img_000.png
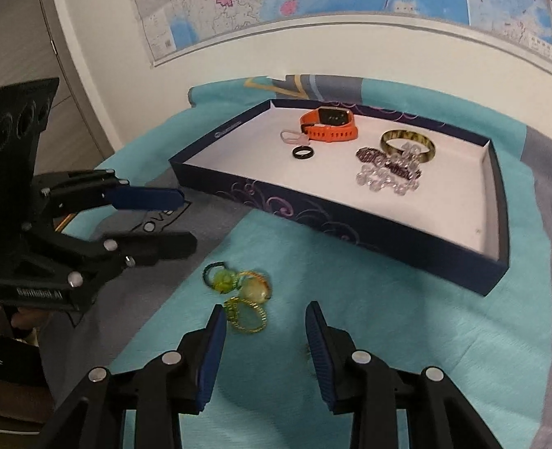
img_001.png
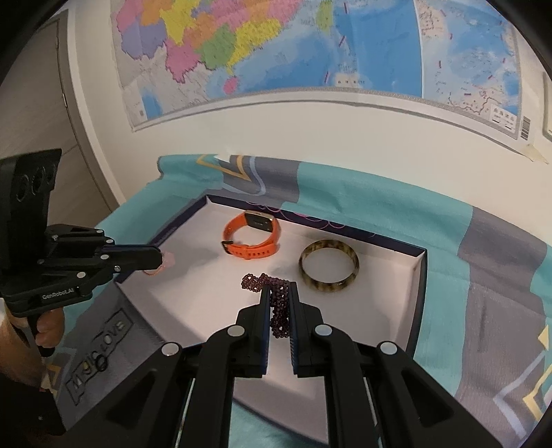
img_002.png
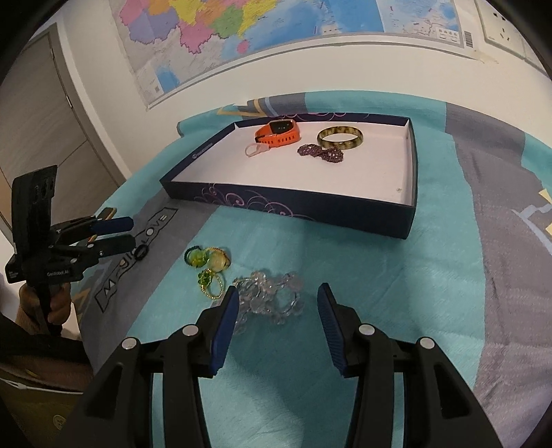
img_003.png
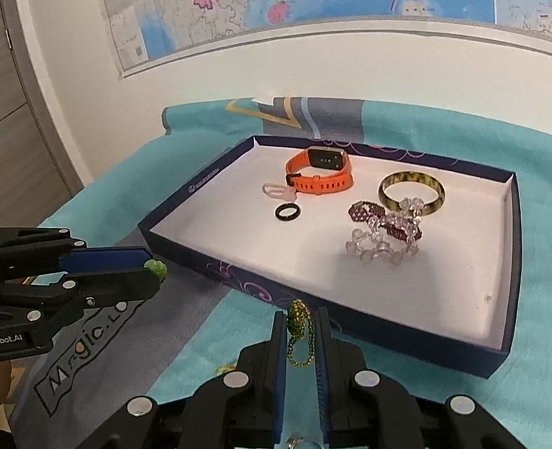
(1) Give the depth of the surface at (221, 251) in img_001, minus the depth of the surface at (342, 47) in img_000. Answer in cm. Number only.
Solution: -6.5
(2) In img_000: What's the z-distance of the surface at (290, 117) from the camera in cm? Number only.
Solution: 32.8
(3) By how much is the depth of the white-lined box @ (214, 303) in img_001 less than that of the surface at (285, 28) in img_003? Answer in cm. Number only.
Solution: 17.1
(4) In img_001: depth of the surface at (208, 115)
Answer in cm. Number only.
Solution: 33.9
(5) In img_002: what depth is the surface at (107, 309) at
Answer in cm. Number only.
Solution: 16.8
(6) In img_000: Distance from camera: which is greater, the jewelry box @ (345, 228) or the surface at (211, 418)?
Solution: jewelry box @ (345, 228)
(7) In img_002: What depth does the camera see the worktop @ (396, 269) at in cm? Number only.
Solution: 12.3
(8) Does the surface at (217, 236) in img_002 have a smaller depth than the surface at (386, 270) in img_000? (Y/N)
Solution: N.
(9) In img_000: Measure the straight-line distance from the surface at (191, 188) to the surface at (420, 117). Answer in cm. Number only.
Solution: 26.2
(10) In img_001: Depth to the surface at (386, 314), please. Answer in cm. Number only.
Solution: 16.2
